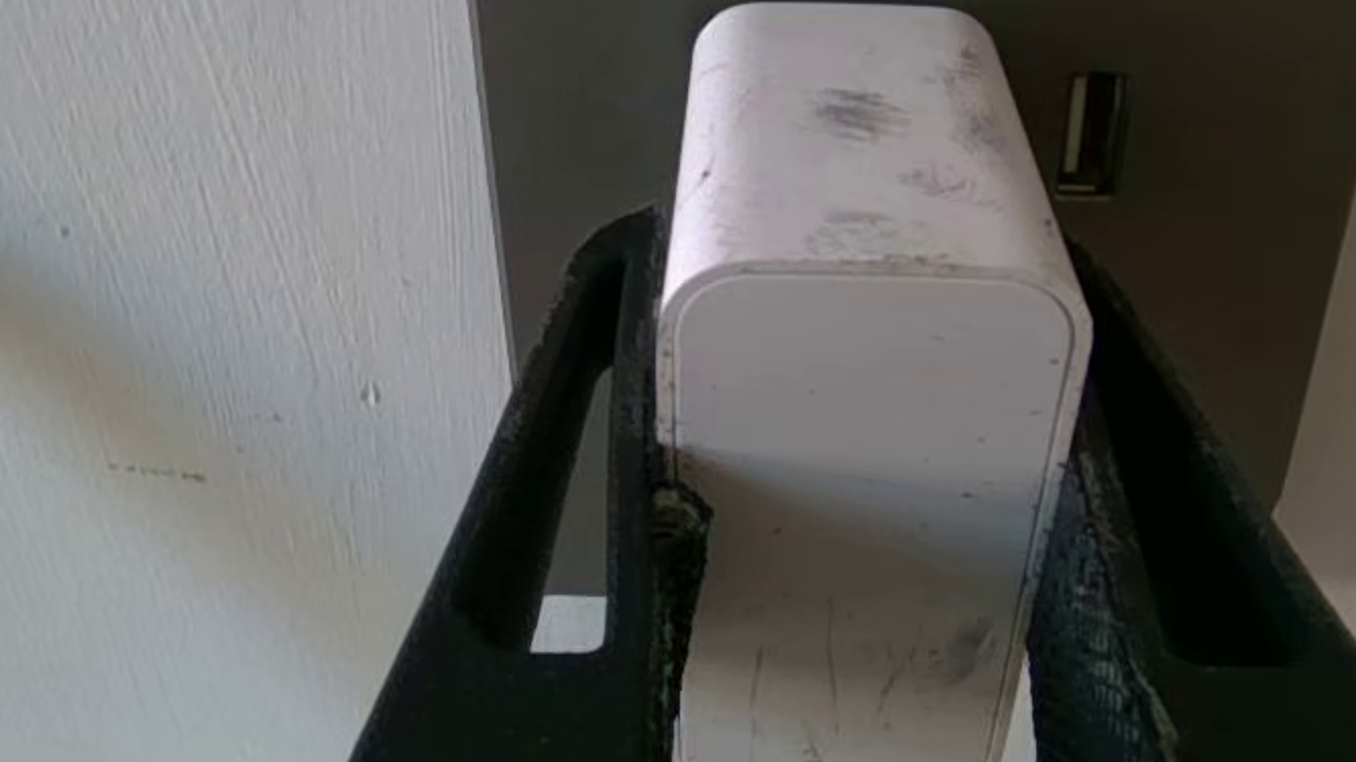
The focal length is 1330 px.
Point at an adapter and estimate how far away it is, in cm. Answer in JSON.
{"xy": [862, 382], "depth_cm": 8.7}
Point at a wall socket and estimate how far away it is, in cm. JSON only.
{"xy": [1245, 35], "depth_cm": 11.4}
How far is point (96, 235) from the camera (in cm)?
14.1
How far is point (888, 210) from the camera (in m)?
0.09
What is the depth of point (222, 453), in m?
0.15
